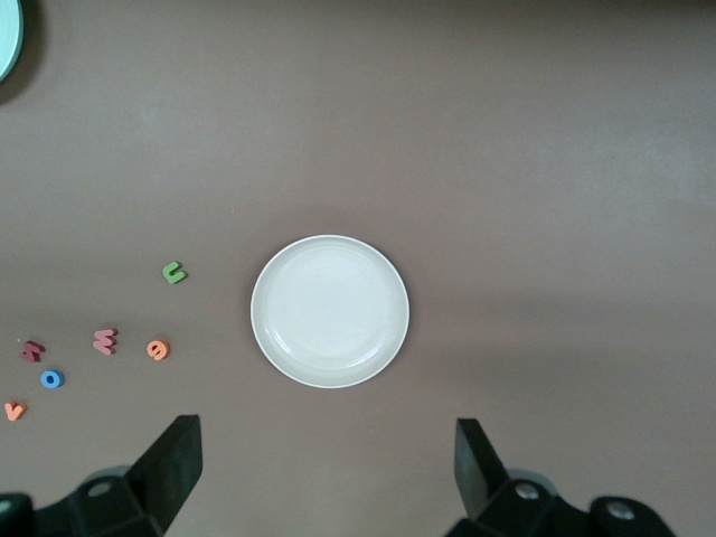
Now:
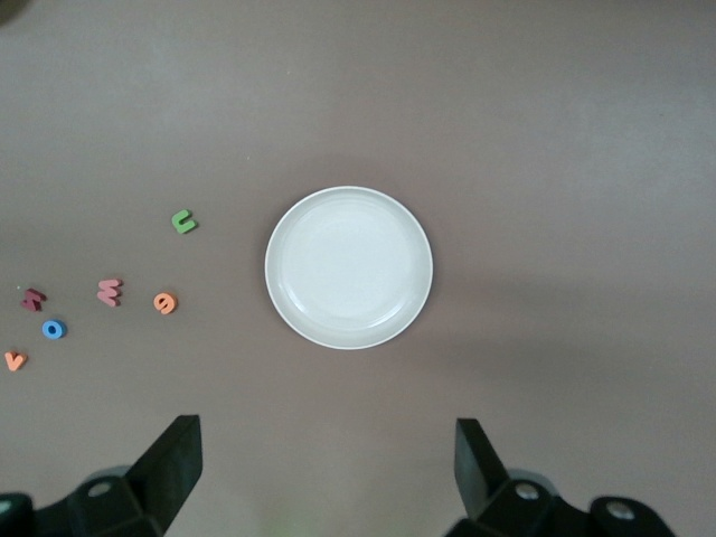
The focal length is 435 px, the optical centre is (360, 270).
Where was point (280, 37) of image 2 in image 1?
[258, 102]
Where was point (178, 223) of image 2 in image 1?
[168, 274]
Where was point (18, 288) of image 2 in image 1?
[18, 340]
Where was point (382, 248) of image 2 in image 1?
[360, 291]
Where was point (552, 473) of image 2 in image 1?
hidden
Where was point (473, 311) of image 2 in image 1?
[451, 346]
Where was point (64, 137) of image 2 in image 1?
[61, 198]
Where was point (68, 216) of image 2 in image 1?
[65, 271]
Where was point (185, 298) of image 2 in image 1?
[176, 344]
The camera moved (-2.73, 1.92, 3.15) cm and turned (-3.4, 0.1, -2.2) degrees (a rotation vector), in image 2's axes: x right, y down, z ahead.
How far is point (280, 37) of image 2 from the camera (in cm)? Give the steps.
Same point in image 1: (258, 102)
Lens distortion: small
With the camera's turn undone = (258, 102) rotated by (3.4, -0.1, 2.2) degrees = (262, 68)
Shift in y = 68 − 37 = 31 px
Pixels from centre = 68 − 270 = -202 px
Depth = (focal length × move down − pixels from centre × move ahead) / shift = (435 × 1.92 − (-202) × 3.15) / 31 = (835.2 − (-636.3)) / 31 = 1471.5 / 31 = 47.5 cm
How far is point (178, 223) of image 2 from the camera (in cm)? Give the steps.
Same point in image 1: (168, 274)
Lens distortion: small
With the camera's turn undone = (168, 274) rotated by (3.4, -0.1, 2.2) degrees = (167, 241)
Shift in y = 241 − 223 = 18 px
Pixels from centre = 241 − 270 = -29 px
Depth = (focal length × move down − pixels from centre × move ahead) / shift = (435 × 1.92 − (-29) × 3.15) / 18 = (835.2 − (-91.35)) / 18 = 926.55 / 18 = 51.5 cm
